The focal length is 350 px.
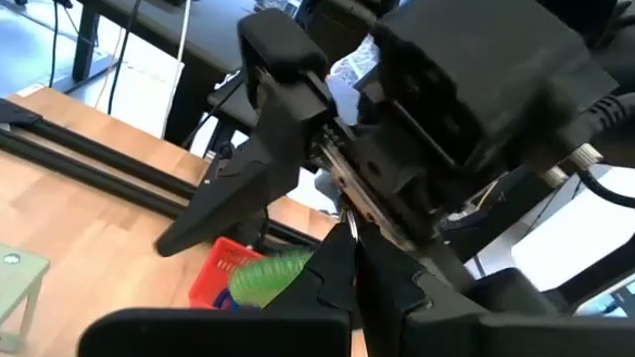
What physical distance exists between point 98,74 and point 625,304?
14.246 feet

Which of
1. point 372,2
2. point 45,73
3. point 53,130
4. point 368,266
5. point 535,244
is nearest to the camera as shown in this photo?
point 368,266

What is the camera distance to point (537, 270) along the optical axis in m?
3.02

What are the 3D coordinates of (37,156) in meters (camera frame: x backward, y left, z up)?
(-0.497, 0.401, 0.031)

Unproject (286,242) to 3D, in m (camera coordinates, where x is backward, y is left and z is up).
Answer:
(-0.626, 0.056, -0.114)

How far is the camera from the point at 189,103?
30.79 inches

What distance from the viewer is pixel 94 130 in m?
0.60

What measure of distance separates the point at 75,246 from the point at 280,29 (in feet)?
1.44

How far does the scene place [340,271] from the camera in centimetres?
7.3

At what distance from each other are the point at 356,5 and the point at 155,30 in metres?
0.52

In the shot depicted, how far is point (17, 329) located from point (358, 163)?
0.41 metres

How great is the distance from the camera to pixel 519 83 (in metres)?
0.09

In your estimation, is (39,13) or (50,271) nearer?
(50,271)

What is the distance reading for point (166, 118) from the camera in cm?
81.5

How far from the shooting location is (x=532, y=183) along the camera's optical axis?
0.48 metres

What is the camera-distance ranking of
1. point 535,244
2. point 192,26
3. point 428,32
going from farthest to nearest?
1. point 535,244
2. point 192,26
3. point 428,32

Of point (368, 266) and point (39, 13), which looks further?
point (39, 13)

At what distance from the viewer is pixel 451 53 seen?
100mm

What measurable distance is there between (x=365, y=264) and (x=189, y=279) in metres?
0.47

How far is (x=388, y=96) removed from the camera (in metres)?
0.14

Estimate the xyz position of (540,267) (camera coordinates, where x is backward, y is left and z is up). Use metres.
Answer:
(-3.017, -1.925, -0.770)

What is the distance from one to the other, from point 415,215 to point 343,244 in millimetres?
59
